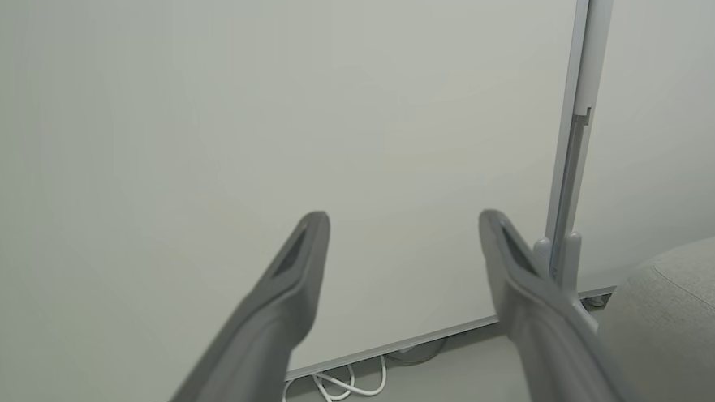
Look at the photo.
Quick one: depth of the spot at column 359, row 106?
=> 585 mm
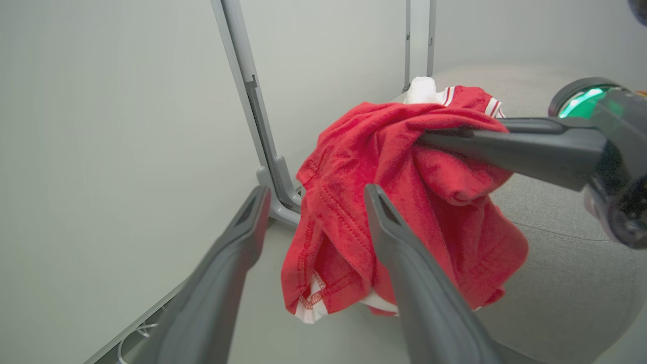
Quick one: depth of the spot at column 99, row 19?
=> 409 mm
